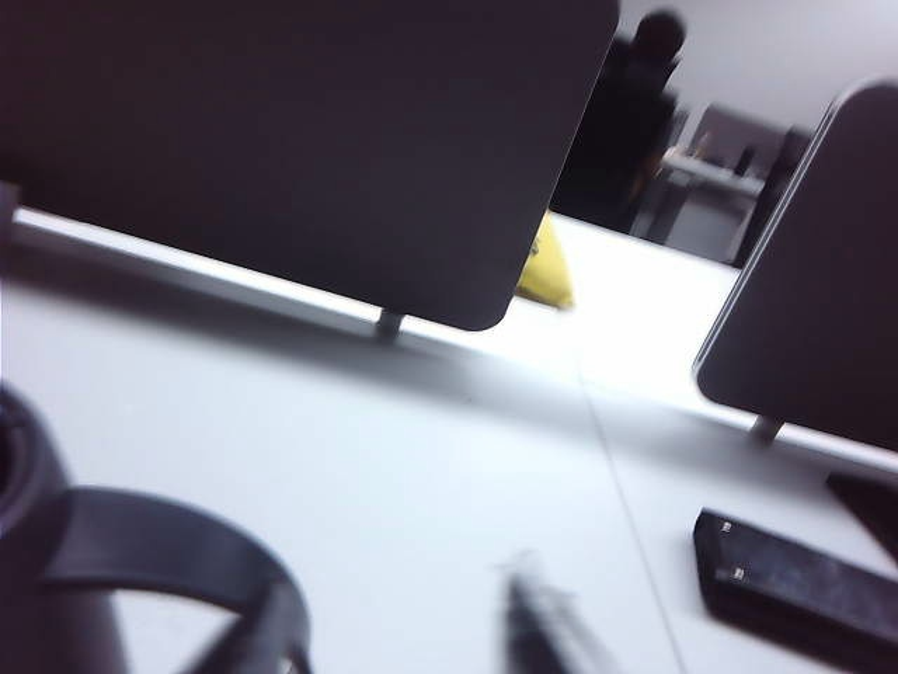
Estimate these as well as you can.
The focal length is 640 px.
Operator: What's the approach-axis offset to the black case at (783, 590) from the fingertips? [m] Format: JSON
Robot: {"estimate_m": 0.199}
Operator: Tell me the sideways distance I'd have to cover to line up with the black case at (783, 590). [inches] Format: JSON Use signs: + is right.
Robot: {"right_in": 8.2}
